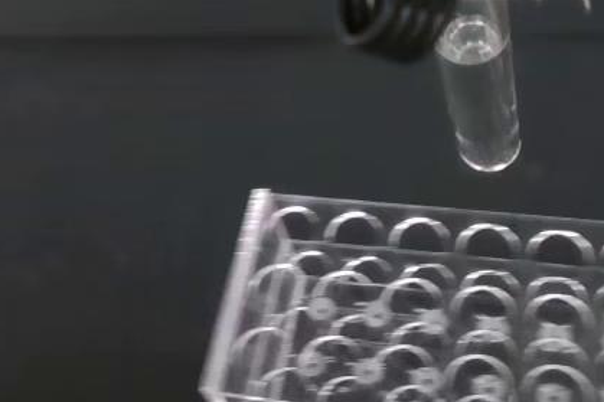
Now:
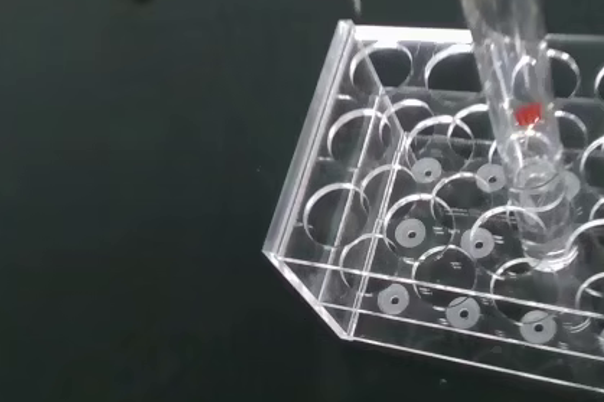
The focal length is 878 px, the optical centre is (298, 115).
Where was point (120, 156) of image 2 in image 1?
[49, 299]
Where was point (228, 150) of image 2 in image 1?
[151, 292]
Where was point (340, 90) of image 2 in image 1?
[261, 247]
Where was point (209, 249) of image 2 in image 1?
[135, 384]
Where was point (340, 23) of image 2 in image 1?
[257, 191]
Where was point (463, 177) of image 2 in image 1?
[358, 318]
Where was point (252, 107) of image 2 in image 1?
[172, 253]
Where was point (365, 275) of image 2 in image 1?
out of view
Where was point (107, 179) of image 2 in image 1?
[37, 320]
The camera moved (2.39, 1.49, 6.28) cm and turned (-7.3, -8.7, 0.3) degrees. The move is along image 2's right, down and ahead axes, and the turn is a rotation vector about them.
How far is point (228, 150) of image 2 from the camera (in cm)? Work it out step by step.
Match in image 1: (151, 292)
Lens distortion: small
Corrected for the turn = (151, 292) rotated by (7.3, 8.7, -0.3) degrees = (288, 177)
Disparity in x = 288 - 228 = 60 px
Pixels from centre = 288 - 298 = -10 px
Depth = (focal length * move right - pixels from centre * move ahead) / disparity = (878 * 2.39 - (-10) * 6.28) / 60 = (2098.42 - (-62.8)) / 60 = 2161.22 / 60 = 36.0 cm
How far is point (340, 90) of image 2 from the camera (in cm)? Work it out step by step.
Match in image 1: (261, 247)
Lens distortion: small
Corrected for the turn = (261, 247) rotated by (7.3, 8.7, -0.3) degrees = (395, 134)
Disparity in x = 395 - 340 = 55 px
Pixels from centre = 395 - 298 = 97 px
Depth = (focal length * move right - pixels from centre * move ahead) / disparity = (878 * 2.39 - 97 * 6.28) / 55 = (2098.42 - 609.16) / 55 = 1489.26 / 55 = 27.1 cm
